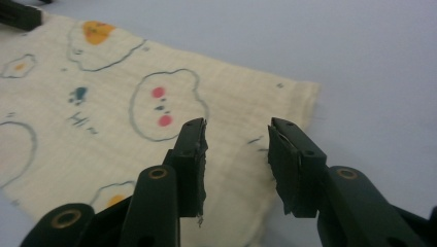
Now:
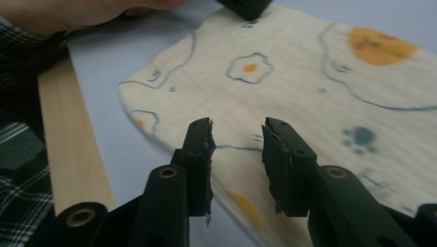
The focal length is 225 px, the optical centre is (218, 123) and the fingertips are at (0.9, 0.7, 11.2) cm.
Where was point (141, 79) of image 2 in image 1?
out of view
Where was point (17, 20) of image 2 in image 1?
out of view
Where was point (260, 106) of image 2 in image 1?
[16, 92]
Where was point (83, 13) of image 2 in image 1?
out of view
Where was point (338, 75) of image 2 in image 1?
[76, 57]
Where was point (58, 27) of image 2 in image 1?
out of view
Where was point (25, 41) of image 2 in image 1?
out of view
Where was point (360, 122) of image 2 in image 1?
[79, 85]
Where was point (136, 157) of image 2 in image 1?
out of view
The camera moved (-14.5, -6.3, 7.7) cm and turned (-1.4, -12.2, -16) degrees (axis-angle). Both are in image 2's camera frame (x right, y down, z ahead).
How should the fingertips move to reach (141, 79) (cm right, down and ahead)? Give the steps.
Match in image 1: out of view, so can't triangulate
Estimated depth ≈ 18.7 cm
Right of the camera = (x - centre x) * depth / focal length = (141 - 218) * 18.7 / 225 = -6.4 cm
Down from the camera = (y - centre y) * depth / focal length = (79 - 123) * 18.7 / 225 = -3.7 cm
Offset = (right, down, depth) - fingertips = (-6.4, -3.7, 18.7) - (0.9, 0.7, 11.2) = (-7.3, -4.4, 7.5) cm
Between the fingers? no
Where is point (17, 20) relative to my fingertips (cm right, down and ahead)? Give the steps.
Match in image 1: out of view, so can't triangulate
Estimated depth ≈ 18.5 cm
Right of the camera ≈ -16.7 cm
Down from the camera ≈ -8.6 cm
Offset = (right, down, depth) - fingertips = (-16.7, -8.6, 18.5) - (0.9, 0.7, 11.2) = (-17.6, -9.3, 7.3) cm
Between the fingers? no
